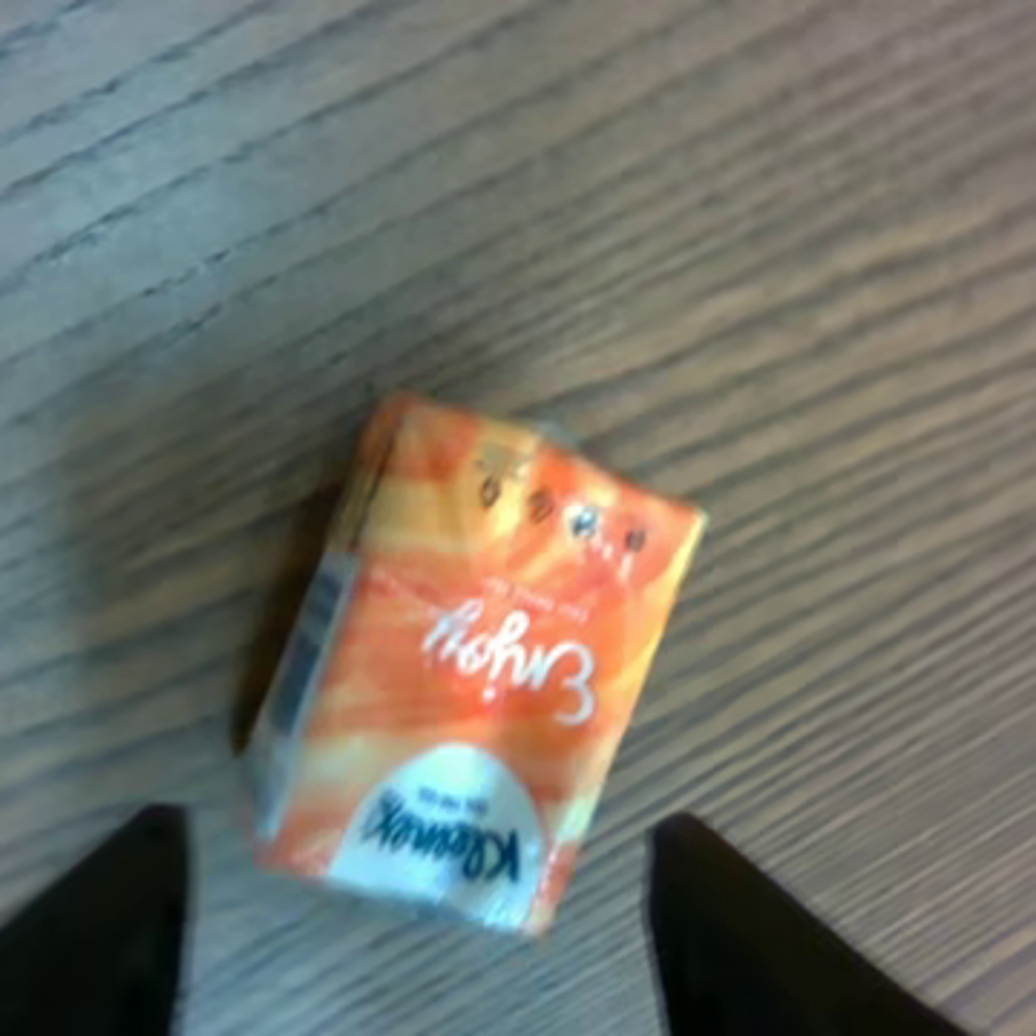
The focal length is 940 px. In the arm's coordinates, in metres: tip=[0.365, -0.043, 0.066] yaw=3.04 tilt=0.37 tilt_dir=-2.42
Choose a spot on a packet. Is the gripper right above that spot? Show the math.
Packet: at (447, 709)
Where the gripper would land: (350, 697)
Offset right in the picture ≈ 0.014 m
Offset up in the picture ≈ -0.003 m
Picture right, in the arm's axes = (cos(yaw), sin(yaw)) = (cos(3.04), sin(3.04)) = (-0.995, 0.101)
Picture up, in the arm's axes = (-sin(yaw), cos(yaw)) = (-0.101, -0.995)
Move = offset right × picture right + offset up × picture up = 0.014 × (-0.995, 0.101) + (-0.003) × (-0.101, -0.995) = (-0.014, 0.004) m
Goal = tip + move = (0.365, -0.043) + (-0.014, 0.004) = (0.351, -0.039) m
Length of the move = √((-0.014)² + 0.004²) = 0.015 m
Lined up (within 0.02 m)? 0.015 < 0.02, so yes
